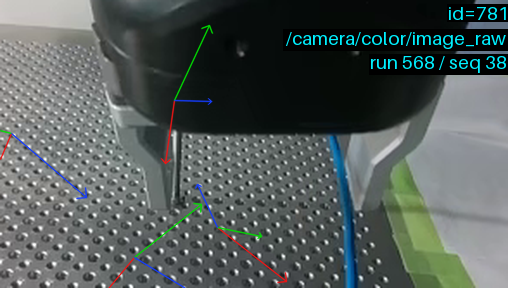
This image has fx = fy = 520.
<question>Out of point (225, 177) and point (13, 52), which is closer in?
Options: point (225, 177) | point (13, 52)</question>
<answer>point (225, 177)</answer>
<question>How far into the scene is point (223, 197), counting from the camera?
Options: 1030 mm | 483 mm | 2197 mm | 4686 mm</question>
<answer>483 mm</answer>
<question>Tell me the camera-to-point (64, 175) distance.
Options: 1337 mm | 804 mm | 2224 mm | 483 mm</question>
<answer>483 mm</answer>
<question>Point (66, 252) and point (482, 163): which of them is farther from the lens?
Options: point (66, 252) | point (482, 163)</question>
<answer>point (482, 163)</answer>
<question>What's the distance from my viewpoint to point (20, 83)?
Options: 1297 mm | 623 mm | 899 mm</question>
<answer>623 mm</answer>
